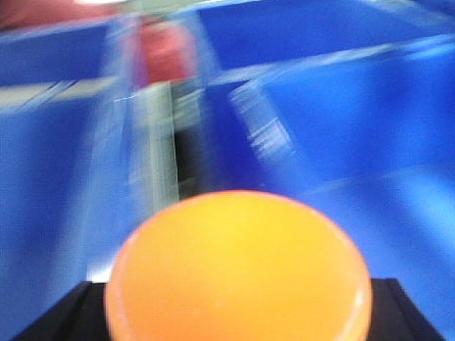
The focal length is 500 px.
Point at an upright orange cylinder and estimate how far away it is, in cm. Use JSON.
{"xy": [238, 283], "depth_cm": 8.8}
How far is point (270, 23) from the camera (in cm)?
96.1
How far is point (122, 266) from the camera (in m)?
0.095
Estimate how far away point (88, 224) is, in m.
0.328
